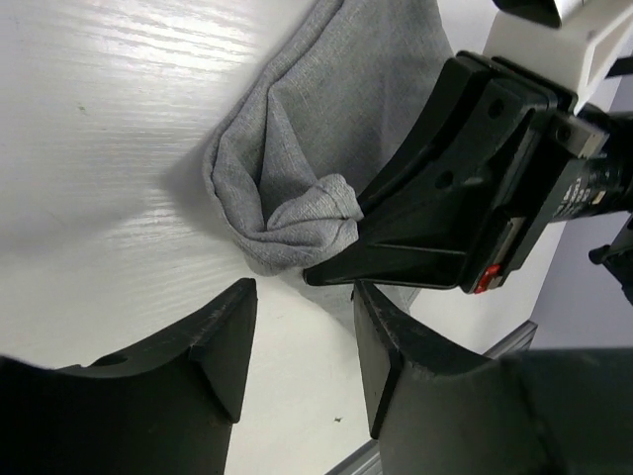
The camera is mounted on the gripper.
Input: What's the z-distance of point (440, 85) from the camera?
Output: 0.174 metres
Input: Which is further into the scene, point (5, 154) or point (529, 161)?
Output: Point (529, 161)
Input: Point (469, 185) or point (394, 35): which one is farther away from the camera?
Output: Point (394, 35)
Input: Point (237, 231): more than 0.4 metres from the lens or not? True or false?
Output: False
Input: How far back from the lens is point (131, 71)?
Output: 0.145 metres
